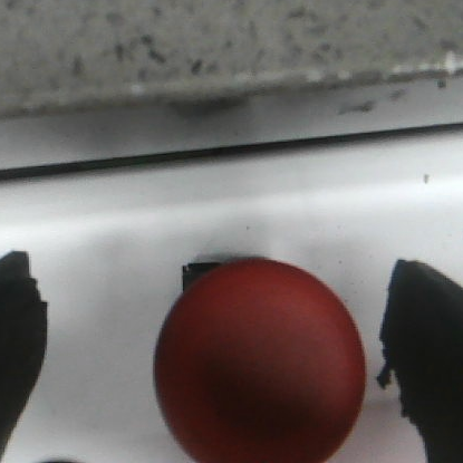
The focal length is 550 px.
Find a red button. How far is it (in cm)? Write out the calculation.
Pixel: (260, 365)
Endpoints: (155, 360), (364, 360)
Apparent size = 364 - 155 = 209 px
True size ≈ 3.9 cm
Depth = focal length · true size / apparent size = 550 · 3.9 / 209 = 10.3 cm
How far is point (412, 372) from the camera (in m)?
0.099
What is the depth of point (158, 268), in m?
0.175
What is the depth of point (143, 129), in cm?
10.6
